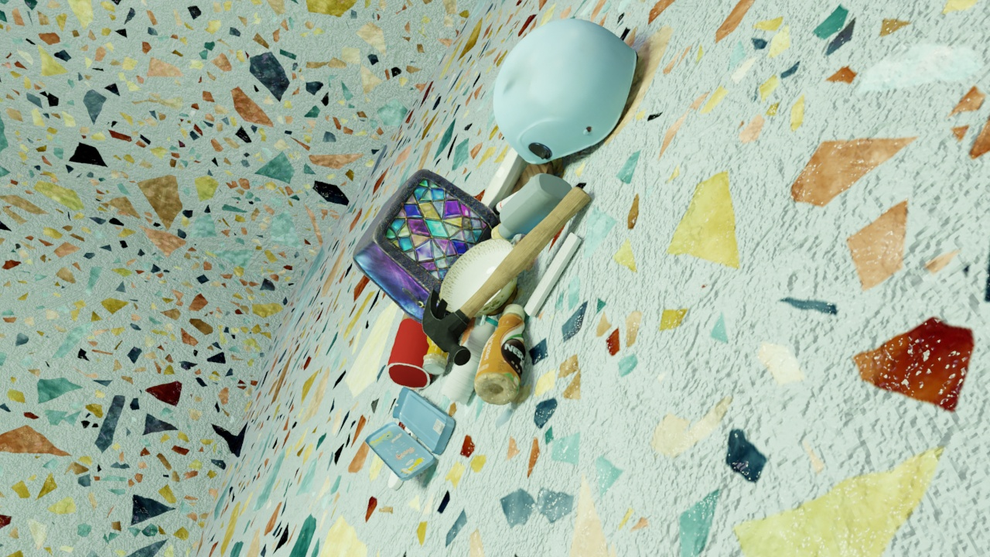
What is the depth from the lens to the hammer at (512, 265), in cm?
102.5
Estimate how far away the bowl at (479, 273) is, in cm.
110.7
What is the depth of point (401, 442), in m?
1.133
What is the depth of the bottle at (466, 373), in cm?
107.7
